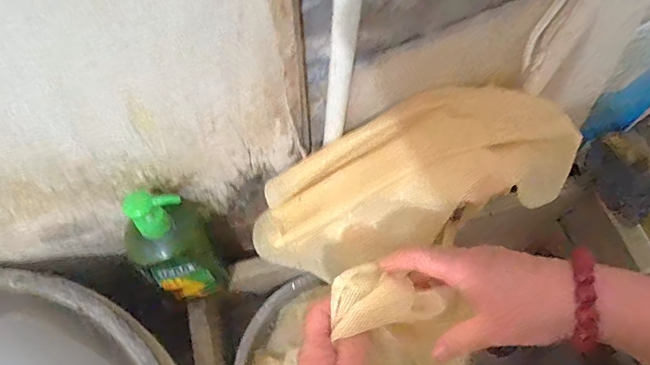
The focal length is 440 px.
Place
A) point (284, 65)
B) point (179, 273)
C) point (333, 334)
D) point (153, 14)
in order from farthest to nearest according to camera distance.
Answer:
1. point (179, 273)
2. point (284, 65)
3. point (333, 334)
4. point (153, 14)

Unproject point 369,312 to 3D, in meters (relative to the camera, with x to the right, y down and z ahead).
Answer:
(0.036, 0.104, 0.353)

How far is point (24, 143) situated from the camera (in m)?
0.400

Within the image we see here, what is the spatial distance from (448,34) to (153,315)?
80.2 cm

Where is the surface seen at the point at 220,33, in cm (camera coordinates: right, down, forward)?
(-8.2, -11.6, 34.5)

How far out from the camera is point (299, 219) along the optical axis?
50.9 cm

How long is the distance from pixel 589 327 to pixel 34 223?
22.01 inches

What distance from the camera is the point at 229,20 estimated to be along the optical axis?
1.101 feet

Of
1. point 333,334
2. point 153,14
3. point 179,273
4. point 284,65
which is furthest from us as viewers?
point 179,273

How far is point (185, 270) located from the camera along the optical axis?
1.838 ft

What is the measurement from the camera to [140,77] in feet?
1.198

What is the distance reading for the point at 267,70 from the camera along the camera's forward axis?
1.286ft

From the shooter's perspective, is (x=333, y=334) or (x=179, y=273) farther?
(x=179, y=273)

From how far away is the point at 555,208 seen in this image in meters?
0.805

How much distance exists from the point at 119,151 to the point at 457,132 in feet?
1.104

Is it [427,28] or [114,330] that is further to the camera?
[114,330]

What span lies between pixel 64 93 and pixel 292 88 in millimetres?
191

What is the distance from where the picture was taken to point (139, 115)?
0.405 metres

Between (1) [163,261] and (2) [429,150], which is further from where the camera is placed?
(1) [163,261]

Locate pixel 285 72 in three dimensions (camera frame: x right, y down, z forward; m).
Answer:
(-0.036, -0.099, 0.398)

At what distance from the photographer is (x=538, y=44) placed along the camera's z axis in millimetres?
442

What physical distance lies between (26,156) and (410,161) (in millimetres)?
366

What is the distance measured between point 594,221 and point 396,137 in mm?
513
